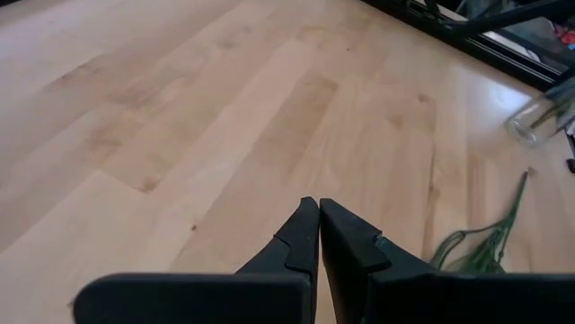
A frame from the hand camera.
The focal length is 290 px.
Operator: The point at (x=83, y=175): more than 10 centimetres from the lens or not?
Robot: yes
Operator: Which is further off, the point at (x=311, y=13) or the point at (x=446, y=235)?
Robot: the point at (x=311, y=13)
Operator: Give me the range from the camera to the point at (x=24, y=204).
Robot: 20.1 centimetres
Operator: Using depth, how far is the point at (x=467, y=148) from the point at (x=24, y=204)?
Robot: 45.5 centimetres
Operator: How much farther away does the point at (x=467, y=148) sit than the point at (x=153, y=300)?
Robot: 34.2 centimetres
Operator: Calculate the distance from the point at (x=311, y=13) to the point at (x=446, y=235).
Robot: 38.7 centimetres
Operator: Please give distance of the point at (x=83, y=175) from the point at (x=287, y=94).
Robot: 21.5 centimetres
